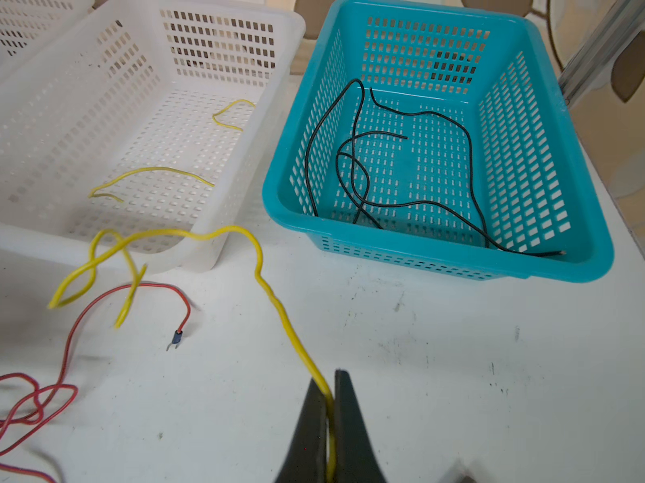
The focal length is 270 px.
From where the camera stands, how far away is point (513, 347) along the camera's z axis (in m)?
0.26

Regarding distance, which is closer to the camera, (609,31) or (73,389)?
(73,389)

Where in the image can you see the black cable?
(427, 203)

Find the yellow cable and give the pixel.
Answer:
(267, 288)

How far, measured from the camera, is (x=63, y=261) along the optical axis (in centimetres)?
19.2

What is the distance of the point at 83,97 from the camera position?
12.84 inches

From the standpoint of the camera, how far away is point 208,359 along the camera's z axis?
0.843ft

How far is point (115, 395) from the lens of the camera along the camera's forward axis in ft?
0.80

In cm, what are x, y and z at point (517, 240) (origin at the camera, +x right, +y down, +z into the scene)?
(19.3, -0.1, 26.1)

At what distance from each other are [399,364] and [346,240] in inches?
5.29

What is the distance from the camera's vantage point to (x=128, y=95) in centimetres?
37.4

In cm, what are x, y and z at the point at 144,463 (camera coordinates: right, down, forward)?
(-14.1, 16.5, 22.4)

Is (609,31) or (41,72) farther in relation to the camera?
(609,31)

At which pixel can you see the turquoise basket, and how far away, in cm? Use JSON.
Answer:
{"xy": [435, 259], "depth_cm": 18.8}

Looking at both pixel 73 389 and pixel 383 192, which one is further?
pixel 383 192

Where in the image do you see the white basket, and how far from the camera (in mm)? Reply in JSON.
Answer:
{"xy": [58, 246], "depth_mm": 192}

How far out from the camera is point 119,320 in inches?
10.52

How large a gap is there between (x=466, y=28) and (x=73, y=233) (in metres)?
0.54

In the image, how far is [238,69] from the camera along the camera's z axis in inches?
15.70

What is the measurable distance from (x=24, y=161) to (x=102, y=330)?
0.18 m

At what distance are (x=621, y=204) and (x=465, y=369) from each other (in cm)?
37.8
